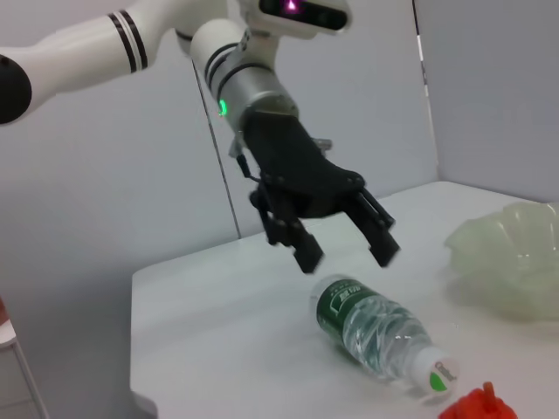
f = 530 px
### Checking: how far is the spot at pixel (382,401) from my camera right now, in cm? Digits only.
42.1

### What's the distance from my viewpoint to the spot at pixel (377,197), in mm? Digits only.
1011

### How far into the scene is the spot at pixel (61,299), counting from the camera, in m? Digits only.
0.887

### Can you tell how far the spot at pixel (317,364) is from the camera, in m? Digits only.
0.493

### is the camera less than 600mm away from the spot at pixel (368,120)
no

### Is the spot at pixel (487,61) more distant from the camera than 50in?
no

